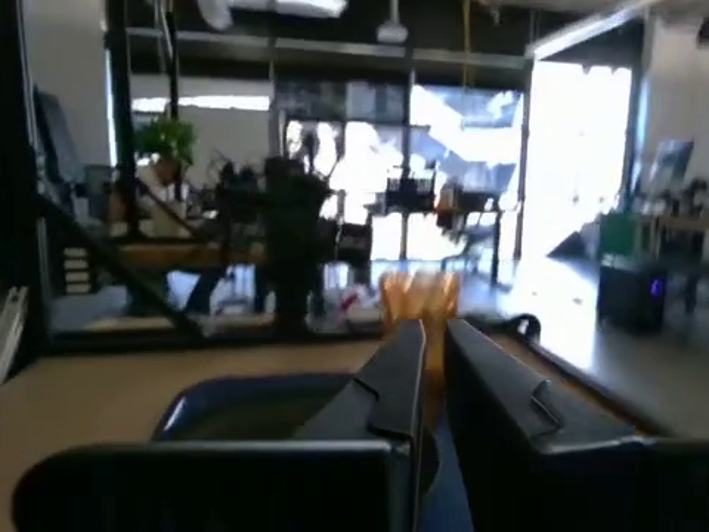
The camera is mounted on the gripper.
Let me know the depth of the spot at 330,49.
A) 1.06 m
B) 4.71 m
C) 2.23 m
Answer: B
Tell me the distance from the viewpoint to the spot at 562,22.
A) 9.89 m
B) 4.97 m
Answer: B
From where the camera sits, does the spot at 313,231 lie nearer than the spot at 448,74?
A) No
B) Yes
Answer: B
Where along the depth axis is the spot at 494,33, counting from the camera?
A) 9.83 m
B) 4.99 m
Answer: B
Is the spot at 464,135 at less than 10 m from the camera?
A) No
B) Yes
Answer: B
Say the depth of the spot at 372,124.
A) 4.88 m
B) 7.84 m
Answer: A
